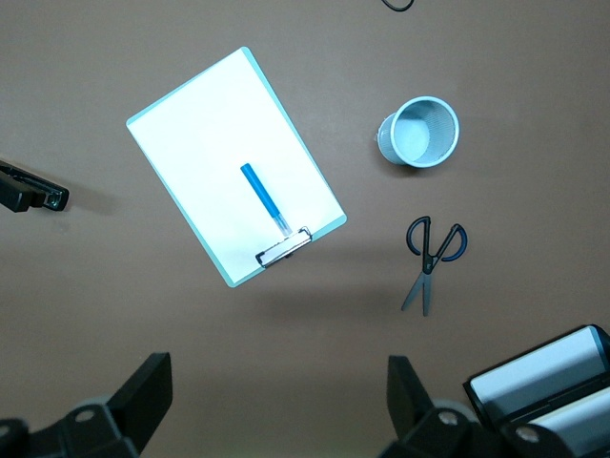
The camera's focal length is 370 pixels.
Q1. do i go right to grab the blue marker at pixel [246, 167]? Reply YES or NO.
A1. NO

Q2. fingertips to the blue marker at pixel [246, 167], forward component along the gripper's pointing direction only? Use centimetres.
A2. 41.6 centimetres

